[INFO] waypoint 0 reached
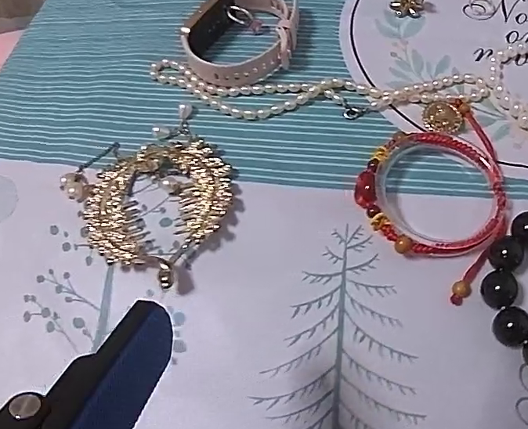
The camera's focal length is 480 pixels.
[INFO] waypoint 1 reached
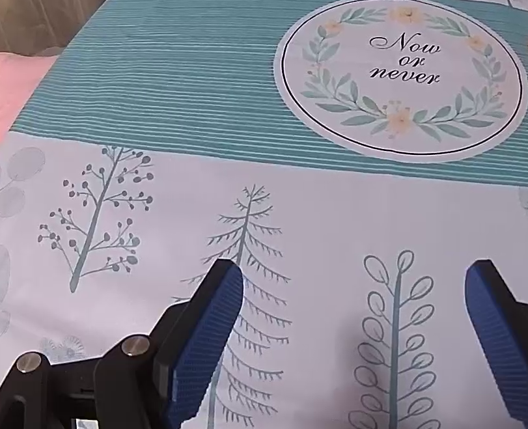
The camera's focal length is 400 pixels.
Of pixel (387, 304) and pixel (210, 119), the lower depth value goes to pixel (387, 304).
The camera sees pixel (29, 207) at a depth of 10.3 inches.
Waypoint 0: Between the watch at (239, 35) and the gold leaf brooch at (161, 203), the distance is 4.6 inches.
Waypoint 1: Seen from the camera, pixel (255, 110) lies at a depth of 10.9 inches.
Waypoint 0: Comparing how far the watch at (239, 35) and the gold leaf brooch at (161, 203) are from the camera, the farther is the watch.
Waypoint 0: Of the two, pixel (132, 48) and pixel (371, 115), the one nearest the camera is pixel (371, 115).
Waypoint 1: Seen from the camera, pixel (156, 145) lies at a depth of 10.7 inches.
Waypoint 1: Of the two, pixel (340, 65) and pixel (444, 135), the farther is pixel (340, 65).
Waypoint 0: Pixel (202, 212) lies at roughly 8.4 inches from the camera.
